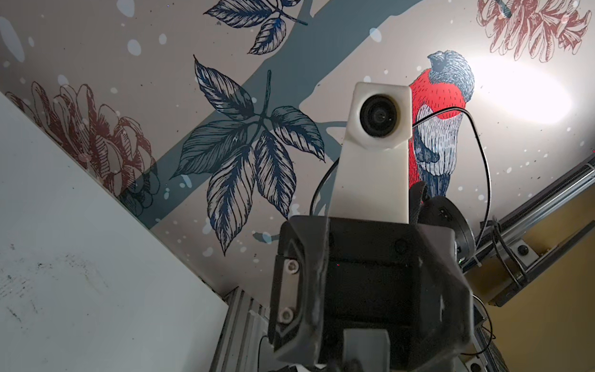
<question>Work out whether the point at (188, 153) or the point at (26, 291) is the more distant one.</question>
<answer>point at (188, 153)</answer>
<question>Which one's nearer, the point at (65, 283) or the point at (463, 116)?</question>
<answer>point at (65, 283)</answer>
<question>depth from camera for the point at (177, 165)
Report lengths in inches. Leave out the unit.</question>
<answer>26.2</answer>
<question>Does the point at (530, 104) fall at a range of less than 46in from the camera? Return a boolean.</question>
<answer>true</answer>
